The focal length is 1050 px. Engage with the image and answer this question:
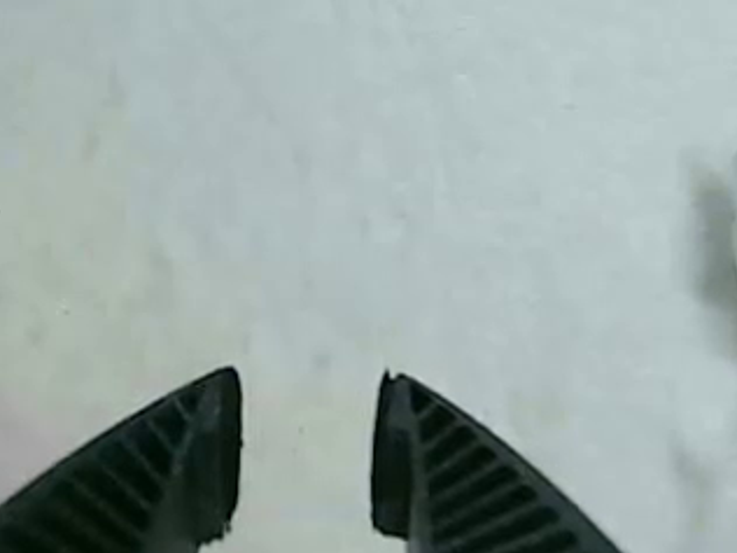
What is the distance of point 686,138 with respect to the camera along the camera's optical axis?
26.2 cm

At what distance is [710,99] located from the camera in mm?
270

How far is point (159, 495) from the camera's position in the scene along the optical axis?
0.11 m

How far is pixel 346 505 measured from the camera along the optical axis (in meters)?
0.20

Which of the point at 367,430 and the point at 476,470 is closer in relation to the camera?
the point at 476,470

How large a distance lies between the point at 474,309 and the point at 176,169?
76 mm

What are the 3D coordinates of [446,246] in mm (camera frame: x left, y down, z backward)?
(-17, -7, -237)

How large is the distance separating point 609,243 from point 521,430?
0.05 metres

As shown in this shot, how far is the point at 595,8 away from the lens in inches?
11.19

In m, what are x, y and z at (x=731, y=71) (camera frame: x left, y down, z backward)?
(-0.093, -0.053, -0.276)

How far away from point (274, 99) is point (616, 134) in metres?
0.08

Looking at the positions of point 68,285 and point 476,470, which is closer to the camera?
point 476,470

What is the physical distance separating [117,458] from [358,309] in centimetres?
11.7

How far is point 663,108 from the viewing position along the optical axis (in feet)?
0.88

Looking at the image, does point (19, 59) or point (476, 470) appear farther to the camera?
point (19, 59)

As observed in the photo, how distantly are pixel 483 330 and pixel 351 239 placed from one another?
3.6cm

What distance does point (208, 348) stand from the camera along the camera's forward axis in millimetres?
216

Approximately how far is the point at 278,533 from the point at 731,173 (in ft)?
0.46

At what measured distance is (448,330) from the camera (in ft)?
0.74

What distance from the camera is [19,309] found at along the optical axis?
0.711 feet

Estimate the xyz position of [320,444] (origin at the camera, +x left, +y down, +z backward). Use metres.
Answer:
(0.009, 0.033, -0.208)
